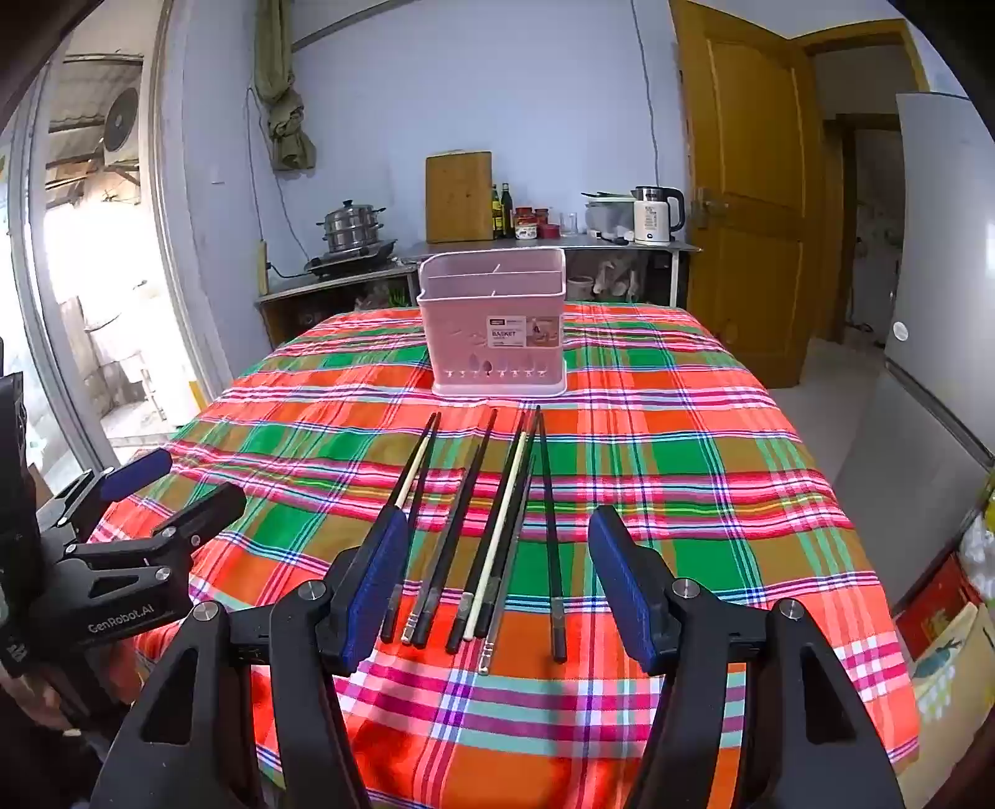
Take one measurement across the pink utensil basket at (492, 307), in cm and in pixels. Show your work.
Physical size ≈ 13.8 cm
Opposite edges: (423, 323), (562, 322)
Size in pixels = √((562 − 423)² + (323 − 322)²) = 139 px
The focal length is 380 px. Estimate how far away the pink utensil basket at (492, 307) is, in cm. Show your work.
Distance = focal length × physical size / size in pixels = 380 × 13.8 / 139 = 37.7 cm
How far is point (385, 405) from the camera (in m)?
0.40
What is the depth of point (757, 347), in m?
1.58
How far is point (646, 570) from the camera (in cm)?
8.0
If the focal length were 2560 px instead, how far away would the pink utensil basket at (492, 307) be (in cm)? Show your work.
Distance = focal length × physical size / size in pixels = 2560 × 13.8 / 139 = 254.2 cm
